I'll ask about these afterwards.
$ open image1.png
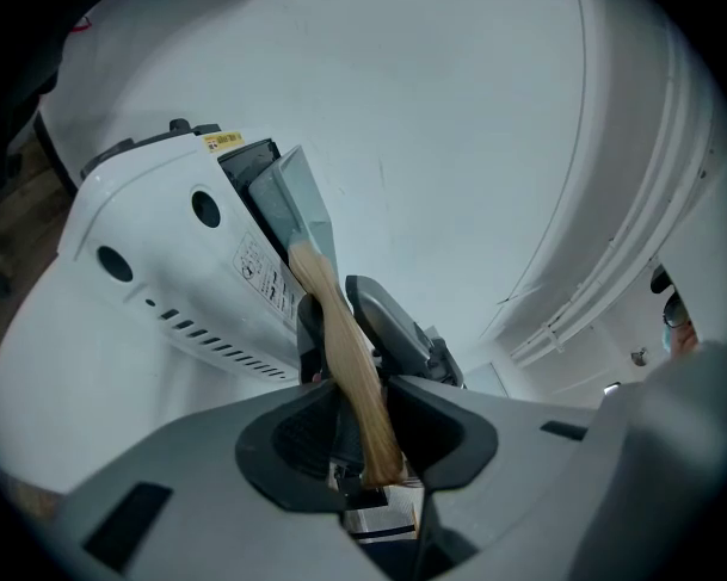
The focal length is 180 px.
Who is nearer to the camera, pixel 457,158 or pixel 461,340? pixel 457,158
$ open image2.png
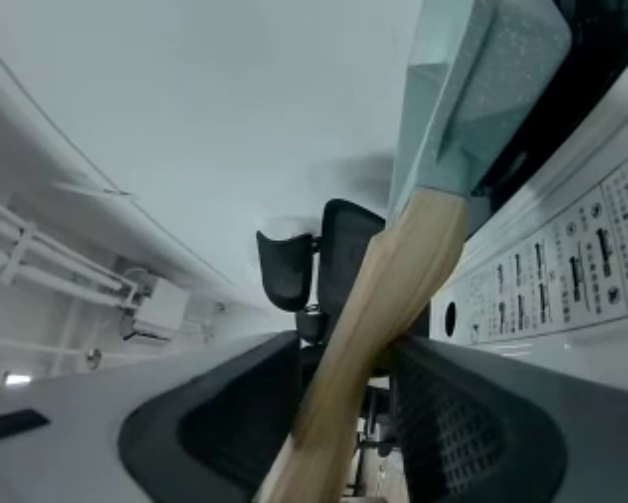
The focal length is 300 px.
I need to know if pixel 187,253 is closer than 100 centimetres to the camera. no
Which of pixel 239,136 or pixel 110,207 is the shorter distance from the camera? pixel 239,136
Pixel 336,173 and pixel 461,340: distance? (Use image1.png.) 212 centimetres
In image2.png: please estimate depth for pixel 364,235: 89 centimetres
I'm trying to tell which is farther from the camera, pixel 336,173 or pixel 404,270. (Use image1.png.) pixel 404,270
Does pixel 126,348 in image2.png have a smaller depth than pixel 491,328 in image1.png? no
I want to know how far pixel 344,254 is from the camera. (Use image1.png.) 72 centimetres
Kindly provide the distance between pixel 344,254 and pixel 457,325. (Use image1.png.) 136 centimetres
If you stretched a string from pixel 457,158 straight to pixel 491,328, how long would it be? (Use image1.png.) 210 centimetres
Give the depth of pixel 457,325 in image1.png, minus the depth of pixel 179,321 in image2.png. -269 centimetres
